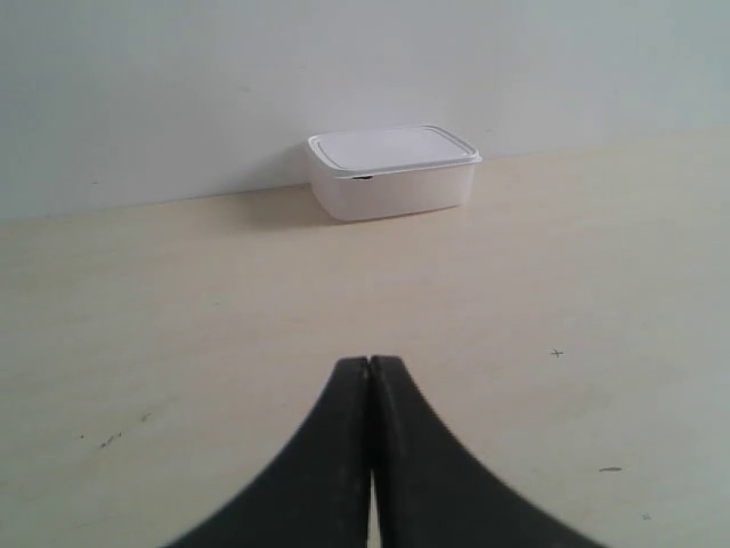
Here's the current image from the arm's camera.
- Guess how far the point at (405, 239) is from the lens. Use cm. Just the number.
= 58.7
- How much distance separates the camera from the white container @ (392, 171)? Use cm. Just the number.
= 59.6
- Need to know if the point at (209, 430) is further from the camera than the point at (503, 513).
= Yes
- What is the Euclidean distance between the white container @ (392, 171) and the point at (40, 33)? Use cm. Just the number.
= 36.0
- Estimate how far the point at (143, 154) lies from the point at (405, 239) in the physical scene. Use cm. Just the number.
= 30.2
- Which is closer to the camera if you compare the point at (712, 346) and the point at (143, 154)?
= point at (712, 346)
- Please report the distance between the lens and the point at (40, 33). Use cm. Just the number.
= 52.9
